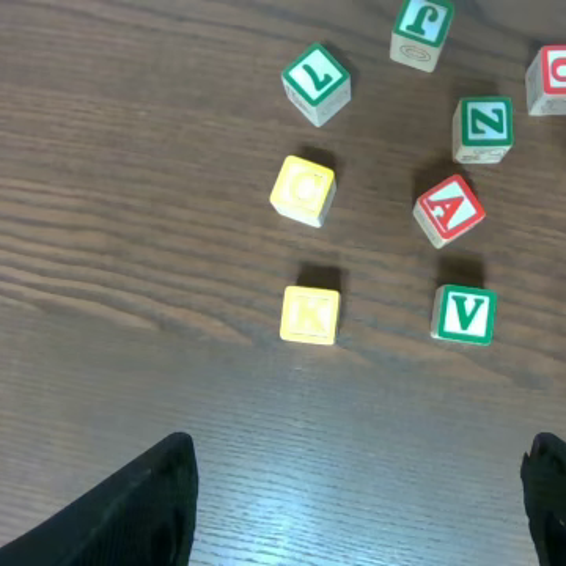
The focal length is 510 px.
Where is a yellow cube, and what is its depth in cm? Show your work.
Location: (308, 327)
Edges: (282, 312), (336, 319)
Span in the image = √((336 − 282)² + (319 − 312)²) = 54 px
Actual span ≈ 3.0 cm
Depth = focal length × actual span ÷ span in the image = 510 × 3.0 ÷ 54 = 28.3 cm
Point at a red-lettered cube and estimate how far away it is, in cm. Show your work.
Location: (448, 206)
Edges: (433, 189), (462, 232)
Span in the image = √((462 − 433)² + (232 − 189)²) = 52 px
Actual span ≈ 2.9 cm
Depth = focal length × actual span ÷ span in the image = 510 × 2.9 ÷ 52 = 28.4 cm
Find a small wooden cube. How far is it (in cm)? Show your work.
Location: (315, 77)
Edges: (296, 61), (340, 108)
Span in the image = √((340 − 296)² + (108 − 61)²) = 64 px
Actual span ≈ 3.7 cm
Depth = focal length × actual span ÷ span in the image = 510 × 3.7 ÷ 64 = 29.5 cm
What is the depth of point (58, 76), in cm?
33.0
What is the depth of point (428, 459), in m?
0.305
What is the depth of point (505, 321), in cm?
31.2
